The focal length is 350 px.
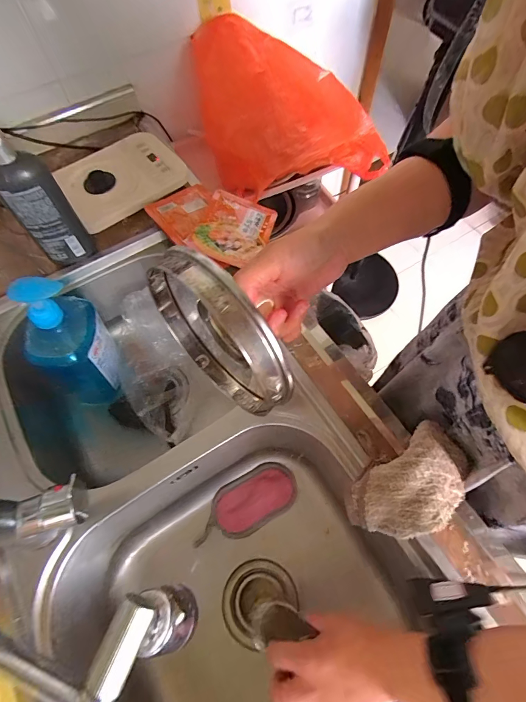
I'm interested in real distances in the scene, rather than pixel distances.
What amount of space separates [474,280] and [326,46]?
889 mm

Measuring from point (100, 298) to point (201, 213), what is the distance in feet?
0.767

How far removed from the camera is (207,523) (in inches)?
22.23

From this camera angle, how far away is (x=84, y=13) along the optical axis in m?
0.777

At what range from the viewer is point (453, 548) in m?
0.388

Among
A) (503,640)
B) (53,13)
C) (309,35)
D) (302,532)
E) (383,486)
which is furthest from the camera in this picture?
(309,35)

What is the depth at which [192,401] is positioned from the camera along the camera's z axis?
637 mm

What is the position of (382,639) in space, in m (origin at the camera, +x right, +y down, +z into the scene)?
(0.116, 0.281, 0.339)

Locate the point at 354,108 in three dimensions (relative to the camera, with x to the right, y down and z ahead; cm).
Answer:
(20.3, -54.1, 79.7)

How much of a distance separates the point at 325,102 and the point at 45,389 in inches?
32.23

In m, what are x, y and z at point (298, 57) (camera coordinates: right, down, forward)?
(0.078, -0.662, 0.805)

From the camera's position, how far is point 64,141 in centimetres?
71.2

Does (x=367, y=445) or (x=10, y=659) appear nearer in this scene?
(x=10, y=659)

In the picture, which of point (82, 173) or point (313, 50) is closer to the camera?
point (82, 173)

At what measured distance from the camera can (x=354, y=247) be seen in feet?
1.000

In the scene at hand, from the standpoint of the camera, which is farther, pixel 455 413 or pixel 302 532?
pixel 302 532

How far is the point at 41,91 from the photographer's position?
2.320 feet

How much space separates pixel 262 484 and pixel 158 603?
12.21 inches

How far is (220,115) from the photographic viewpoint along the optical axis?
70.5 centimetres

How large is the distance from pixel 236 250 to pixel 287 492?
0.401 metres

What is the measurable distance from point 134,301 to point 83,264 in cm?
9.8

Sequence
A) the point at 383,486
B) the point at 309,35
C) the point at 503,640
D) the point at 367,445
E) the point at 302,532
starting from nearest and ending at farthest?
the point at 503,640 → the point at 383,486 → the point at 367,445 → the point at 302,532 → the point at 309,35

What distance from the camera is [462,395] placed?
379mm
